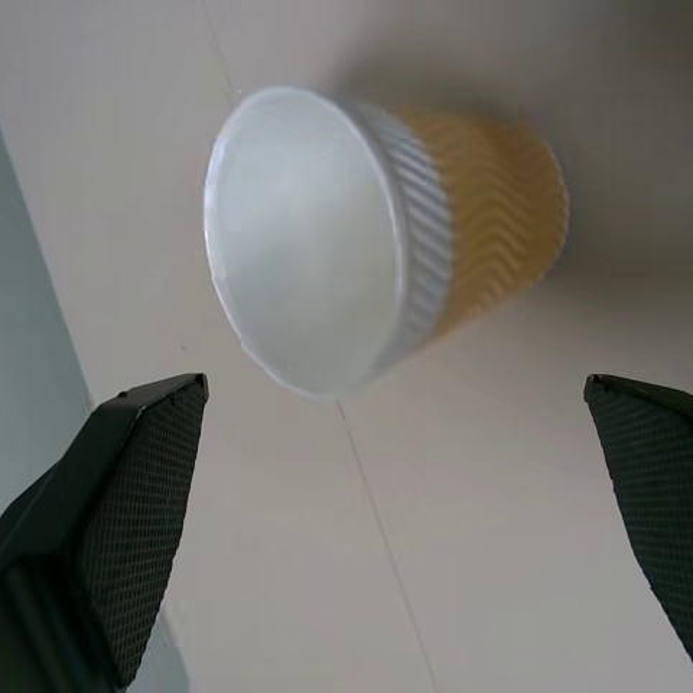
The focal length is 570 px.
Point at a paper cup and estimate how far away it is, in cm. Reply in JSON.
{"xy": [322, 238], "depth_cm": 14.8}
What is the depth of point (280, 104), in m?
0.126
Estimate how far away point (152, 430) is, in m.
0.076
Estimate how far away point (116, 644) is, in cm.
6.6
